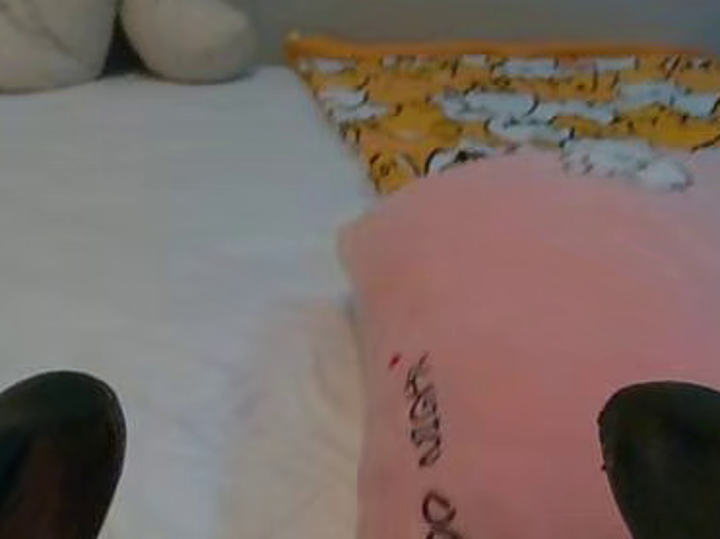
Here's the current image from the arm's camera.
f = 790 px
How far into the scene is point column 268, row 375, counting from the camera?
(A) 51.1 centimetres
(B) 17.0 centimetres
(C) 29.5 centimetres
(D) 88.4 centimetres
A
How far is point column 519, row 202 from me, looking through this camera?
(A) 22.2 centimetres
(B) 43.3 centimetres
B
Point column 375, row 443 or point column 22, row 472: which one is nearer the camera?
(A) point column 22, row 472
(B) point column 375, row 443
A
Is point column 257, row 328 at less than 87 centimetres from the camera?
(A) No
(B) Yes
B
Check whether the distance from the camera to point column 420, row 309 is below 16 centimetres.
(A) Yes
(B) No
B
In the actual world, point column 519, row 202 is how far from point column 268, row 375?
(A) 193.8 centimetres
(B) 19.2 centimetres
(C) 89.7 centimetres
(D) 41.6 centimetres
B
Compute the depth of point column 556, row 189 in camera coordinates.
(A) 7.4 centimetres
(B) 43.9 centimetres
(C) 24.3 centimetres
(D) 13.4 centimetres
B
